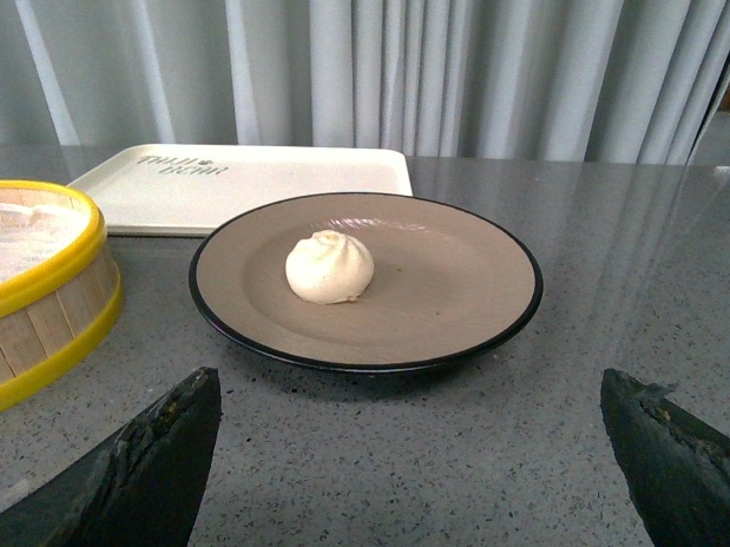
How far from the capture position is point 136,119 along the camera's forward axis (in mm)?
724

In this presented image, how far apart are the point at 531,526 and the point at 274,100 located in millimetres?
615

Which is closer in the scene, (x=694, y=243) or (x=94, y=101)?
(x=694, y=243)

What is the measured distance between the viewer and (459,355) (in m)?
0.231

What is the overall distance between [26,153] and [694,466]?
0.853 m

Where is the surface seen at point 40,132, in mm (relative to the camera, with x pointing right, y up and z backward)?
(-513, 223, -735)

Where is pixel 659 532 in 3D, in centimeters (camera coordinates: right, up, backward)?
(5.2, -4.6, -8.3)

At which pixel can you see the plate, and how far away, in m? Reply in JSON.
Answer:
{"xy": [480, 284], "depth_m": 0.314}

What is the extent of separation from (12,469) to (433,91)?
603mm

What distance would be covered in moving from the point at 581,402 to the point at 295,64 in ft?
1.898

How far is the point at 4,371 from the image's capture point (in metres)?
0.247

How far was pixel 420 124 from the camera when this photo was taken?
0.675 metres

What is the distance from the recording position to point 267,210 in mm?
363

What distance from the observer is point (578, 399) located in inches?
10.60

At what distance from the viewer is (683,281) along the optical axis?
391 mm

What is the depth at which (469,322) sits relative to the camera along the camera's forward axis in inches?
10.75

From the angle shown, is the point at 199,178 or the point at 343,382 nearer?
the point at 343,382
